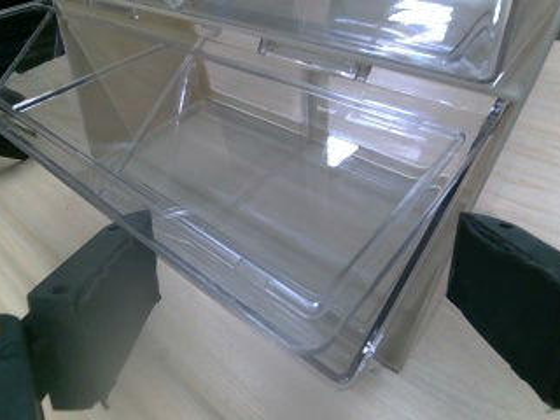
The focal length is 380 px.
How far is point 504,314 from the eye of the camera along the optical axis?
0.267ft

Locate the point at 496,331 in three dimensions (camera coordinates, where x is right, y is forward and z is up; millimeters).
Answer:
(48, 85, -27)

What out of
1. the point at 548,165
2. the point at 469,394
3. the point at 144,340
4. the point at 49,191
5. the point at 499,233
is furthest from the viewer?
the point at 49,191

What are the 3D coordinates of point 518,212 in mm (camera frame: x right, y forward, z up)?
(149, 240, -2)

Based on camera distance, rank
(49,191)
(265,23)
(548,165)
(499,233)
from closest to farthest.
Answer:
1. (499,233)
2. (265,23)
3. (548,165)
4. (49,191)

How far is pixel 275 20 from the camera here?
5.82 inches

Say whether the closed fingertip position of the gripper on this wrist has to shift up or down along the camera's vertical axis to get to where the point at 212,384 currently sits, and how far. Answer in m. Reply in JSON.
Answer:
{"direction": "down", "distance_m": 0.079}

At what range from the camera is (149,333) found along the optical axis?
0.205 metres

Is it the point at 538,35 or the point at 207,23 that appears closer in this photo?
the point at 538,35

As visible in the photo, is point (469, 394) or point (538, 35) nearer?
point (538, 35)

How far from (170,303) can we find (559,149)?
0.286 metres

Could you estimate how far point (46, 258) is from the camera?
24.9cm

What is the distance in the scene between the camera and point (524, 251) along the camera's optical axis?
0.253ft

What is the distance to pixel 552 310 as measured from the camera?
0.229ft

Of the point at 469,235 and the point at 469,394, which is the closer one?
the point at 469,235

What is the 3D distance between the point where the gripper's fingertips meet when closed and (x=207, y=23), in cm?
10.6

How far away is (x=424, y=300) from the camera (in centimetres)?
15.4

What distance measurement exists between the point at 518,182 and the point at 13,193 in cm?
37.7

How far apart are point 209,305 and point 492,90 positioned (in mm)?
171

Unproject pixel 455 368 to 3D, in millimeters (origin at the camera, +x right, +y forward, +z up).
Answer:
(83, 180, -75)

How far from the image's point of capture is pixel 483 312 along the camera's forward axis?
87 millimetres

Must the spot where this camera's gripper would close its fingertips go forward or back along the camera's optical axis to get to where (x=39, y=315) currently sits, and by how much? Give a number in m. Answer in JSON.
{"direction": "back", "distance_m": 0.050}

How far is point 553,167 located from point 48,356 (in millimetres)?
309

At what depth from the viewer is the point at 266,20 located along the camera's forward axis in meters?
0.149

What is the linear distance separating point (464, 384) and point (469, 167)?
0.377 ft

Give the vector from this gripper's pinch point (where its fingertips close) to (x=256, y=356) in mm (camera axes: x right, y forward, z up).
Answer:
(-18, 80, -68)

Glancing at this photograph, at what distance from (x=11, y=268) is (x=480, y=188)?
10.89 inches
